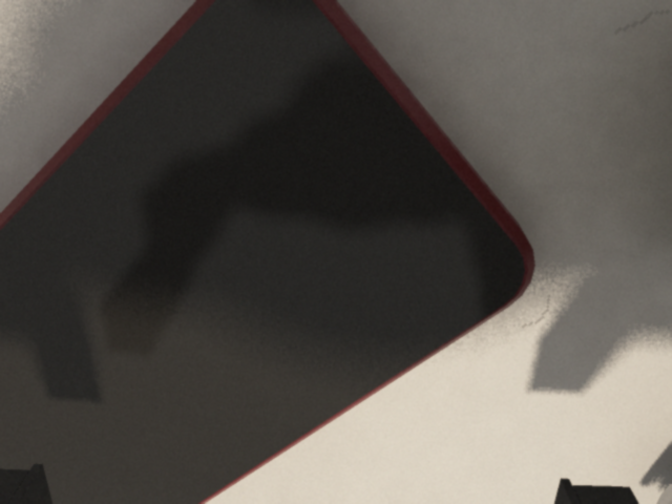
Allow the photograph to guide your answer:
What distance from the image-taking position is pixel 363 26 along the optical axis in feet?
0.283

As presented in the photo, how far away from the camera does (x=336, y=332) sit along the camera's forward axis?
0.332 ft

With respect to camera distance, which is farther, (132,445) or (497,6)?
(132,445)

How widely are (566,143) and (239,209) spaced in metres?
0.053

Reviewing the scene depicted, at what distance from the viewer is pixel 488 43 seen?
8.6 cm

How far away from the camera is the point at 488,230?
9.1 cm

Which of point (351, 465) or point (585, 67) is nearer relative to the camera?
point (585, 67)

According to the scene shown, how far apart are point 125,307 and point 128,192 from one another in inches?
0.86

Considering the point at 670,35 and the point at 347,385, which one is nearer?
the point at 670,35

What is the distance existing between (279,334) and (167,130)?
0.039m

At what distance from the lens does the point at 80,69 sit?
91 mm

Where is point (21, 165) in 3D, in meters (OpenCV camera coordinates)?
(-0.054, -0.015, 0.099)

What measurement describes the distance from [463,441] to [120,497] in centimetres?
7.4

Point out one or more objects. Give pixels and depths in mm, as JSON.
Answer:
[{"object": "phone", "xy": [236, 257], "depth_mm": 96}]

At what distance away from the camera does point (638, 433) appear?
4.68 inches

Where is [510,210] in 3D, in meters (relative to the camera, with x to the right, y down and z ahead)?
(0.030, -0.007, 0.098)

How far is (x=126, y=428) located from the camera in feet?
0.374

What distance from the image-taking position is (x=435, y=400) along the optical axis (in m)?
0.118
